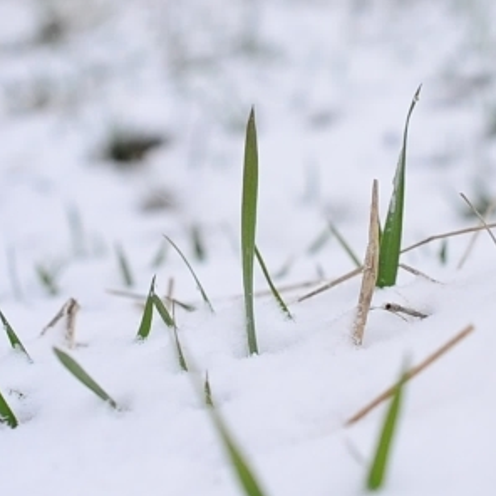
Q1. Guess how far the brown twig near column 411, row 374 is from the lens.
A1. 225 millimetres

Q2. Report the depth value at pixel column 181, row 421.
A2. 254 millimetres

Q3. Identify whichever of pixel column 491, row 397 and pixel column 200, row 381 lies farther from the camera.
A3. pixel column 200, row 381

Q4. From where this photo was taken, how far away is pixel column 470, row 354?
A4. 243 millimetres

